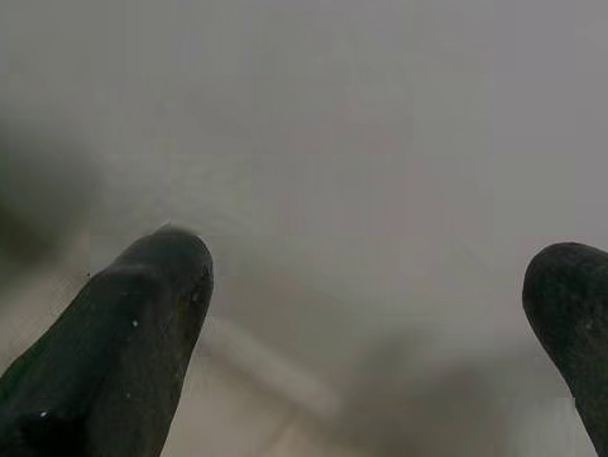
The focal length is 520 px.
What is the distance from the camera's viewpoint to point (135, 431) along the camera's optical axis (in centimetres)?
7.1

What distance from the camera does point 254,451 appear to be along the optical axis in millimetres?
742

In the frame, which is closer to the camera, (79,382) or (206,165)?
(79,382)

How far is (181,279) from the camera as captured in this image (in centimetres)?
8.7

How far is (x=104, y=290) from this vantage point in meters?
0.073

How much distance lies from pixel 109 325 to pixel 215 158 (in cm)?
42.3

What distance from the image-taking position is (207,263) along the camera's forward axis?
10.3cm

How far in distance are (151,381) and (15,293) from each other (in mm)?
970

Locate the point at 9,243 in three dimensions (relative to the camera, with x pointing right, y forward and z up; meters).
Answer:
(-0.527, 0.954, -0.026)

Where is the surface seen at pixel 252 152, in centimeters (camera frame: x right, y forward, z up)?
(-4.4, 44.4, 6.6)

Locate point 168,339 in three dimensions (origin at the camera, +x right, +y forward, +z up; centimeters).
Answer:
(-2.1, 8.1, -1.7)

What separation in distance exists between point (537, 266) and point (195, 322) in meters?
0.066

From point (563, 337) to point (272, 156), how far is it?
14.22 inches

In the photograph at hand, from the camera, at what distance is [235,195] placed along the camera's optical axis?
499mm

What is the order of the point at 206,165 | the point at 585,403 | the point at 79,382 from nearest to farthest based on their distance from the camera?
the point at 79,382, the point at 585,403, the point at 206,165

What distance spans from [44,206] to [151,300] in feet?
2.886

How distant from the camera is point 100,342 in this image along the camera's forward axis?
0.064m

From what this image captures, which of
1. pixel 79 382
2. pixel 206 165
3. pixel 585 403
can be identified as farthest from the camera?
pixel 206 165

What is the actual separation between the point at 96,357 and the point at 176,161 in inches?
18.63

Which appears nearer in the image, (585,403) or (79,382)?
(79,382)

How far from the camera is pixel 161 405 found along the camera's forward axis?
0.080 m

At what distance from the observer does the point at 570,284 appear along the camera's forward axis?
0.279 feet
